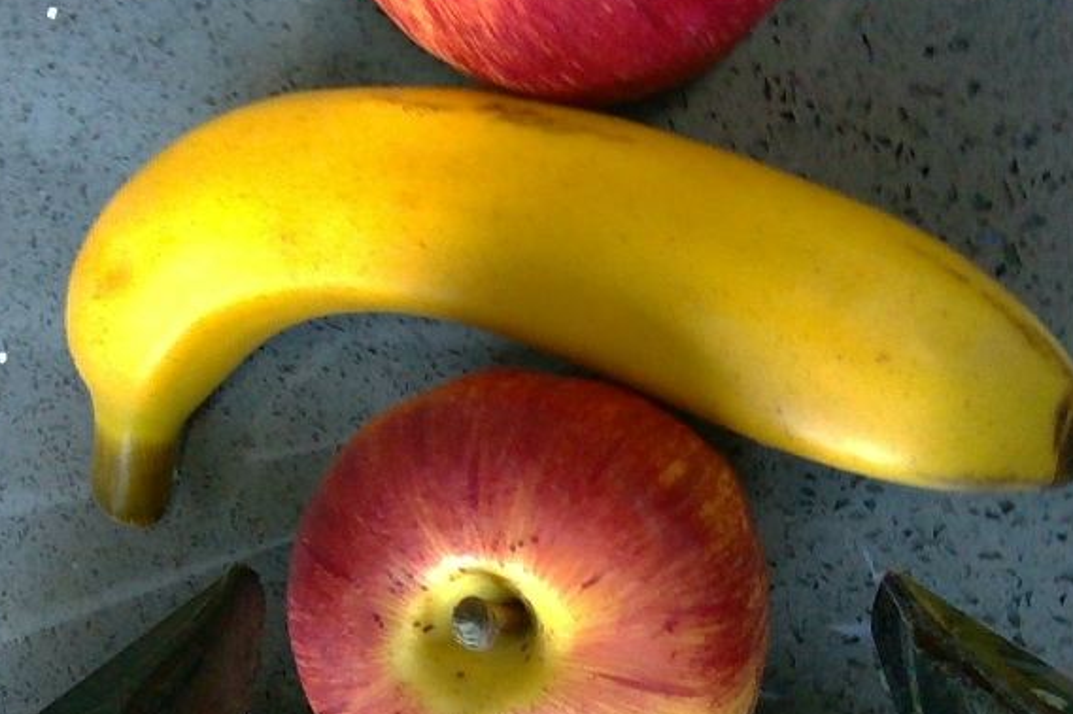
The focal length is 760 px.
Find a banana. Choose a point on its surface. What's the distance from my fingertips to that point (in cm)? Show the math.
Where the fingertips would meet: at (557, 594), depth ≈ 10.2 cm
Banana: at (722, 284), depth ≈ 9.9 cm
Forward = object depth − fingertip depth = 9.9 − 10.2 = -0.3 cm
Right of the fingertips ≈ 2.1 cm
Down from the fingertips ≈ -4.1 cm
Total distance = √(forward² + right² + down²) = √((-0.3)² + 2.1² + (-4.1)²) = 4.6 cm
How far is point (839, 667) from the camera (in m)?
0.134
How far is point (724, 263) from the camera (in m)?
0.099
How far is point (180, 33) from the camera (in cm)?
17.8
